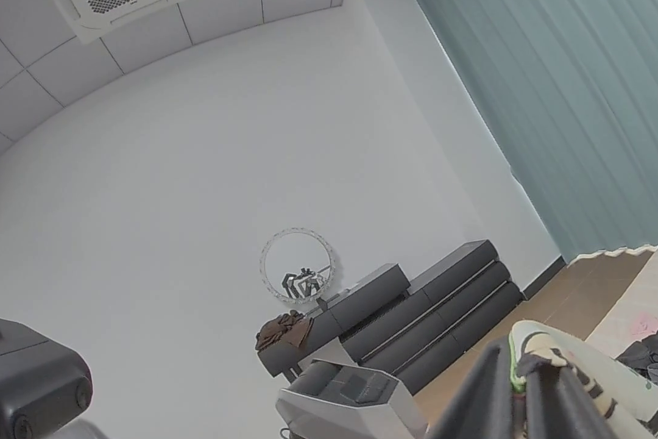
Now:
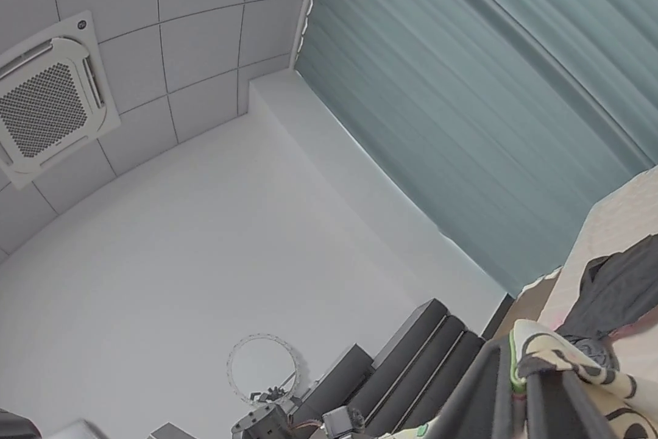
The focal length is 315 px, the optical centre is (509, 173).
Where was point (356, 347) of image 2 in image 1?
[396, 268]
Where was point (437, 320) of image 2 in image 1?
[484, 262]
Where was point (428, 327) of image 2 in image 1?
[472, 267]
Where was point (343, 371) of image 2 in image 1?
[377, 287]
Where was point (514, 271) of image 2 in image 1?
[574, 235]
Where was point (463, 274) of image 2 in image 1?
[524, 223]
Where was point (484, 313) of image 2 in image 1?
[532, 269]
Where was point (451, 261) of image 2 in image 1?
[515, 207]
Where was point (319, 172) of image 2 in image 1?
[403, 80]
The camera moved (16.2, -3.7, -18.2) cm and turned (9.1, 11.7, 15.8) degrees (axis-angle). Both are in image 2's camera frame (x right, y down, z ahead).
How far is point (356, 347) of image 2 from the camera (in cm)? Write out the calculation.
In image 1: (396, 268)
Lens distortion: too large to triangulate
Depth ≈ 174.5 cm
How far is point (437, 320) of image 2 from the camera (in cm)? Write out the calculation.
In image 1: (484, 262)
Lens distortion: too large to triangulate
Depth ≈ 218.6 cm
